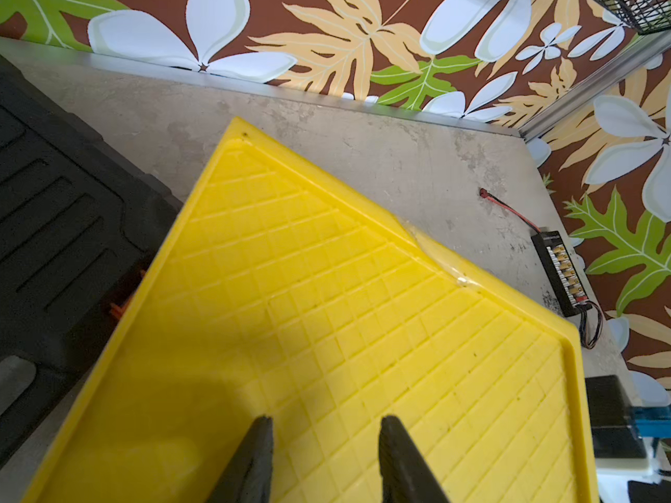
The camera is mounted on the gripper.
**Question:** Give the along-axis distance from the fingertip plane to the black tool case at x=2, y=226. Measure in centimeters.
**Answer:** 12.1

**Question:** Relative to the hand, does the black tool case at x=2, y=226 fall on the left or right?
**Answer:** left

